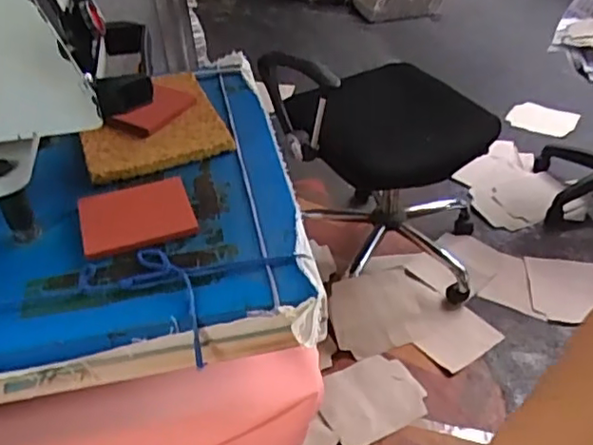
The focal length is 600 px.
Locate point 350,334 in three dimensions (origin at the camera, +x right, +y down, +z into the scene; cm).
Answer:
(15.9, 33.1, 178.7)

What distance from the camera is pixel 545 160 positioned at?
258.4 cm

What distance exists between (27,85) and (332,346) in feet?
4.67

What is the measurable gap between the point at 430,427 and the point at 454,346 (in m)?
0.27

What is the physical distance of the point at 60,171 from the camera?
0.56 meters

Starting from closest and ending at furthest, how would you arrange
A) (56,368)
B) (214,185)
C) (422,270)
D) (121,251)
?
(56,368), (121,251), (214,185), (422,270)

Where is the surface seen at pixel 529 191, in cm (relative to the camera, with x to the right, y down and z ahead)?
(92.6, -12.3, 239.5)

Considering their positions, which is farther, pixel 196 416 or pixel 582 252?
pixel 582 252

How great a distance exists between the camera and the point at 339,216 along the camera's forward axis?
212.3 cm

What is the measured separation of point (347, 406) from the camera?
1631mm

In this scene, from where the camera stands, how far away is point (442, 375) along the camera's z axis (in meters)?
1.69

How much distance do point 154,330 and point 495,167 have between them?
223.9 centimetres

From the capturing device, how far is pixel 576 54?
6.354 feet

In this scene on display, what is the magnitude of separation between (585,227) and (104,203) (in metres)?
2.08

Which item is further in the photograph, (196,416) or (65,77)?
(196,416)

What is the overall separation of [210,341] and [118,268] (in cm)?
10.0

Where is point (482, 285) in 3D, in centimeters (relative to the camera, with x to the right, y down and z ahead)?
(59.8, 20.4, 194.4)

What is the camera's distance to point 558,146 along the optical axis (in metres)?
2.62

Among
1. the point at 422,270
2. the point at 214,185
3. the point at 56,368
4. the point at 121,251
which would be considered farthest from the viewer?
the point at 422,270

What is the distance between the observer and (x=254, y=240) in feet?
1.61

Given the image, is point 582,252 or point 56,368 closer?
point 56,368

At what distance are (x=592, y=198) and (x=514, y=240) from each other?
38.9 cm

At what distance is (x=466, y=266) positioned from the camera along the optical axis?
2.00 metres
